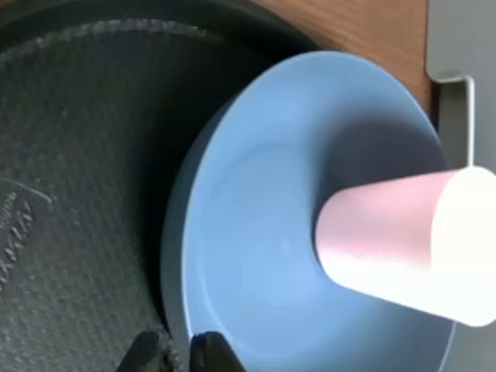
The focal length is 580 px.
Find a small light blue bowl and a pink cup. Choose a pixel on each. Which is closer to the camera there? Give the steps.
Small light blue bowl: pixel (322, 131), depth ≈ 33.0 cm
Pink cup: pixel (415, 233), depth ≈ 26.2 cm
Comparison: 26.2 < 33.0
Answer: pink cup
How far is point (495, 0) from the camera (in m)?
0.385
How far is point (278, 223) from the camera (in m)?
0.317
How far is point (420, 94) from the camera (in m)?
0.411
